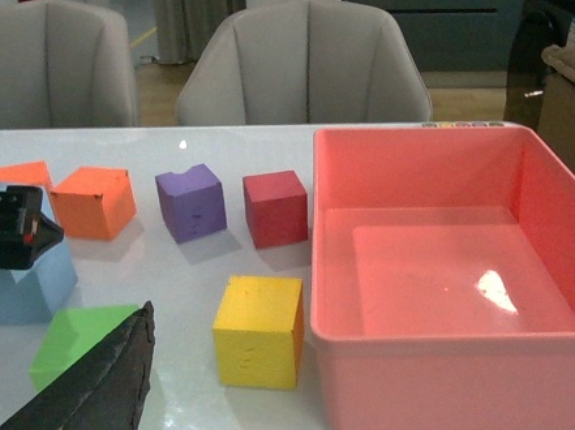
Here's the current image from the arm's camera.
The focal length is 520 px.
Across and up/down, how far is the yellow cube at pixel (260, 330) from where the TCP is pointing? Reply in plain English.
Just 42 mm to the left and 202 mm down.
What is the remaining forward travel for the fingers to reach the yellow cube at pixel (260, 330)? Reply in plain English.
Still 203 mm.
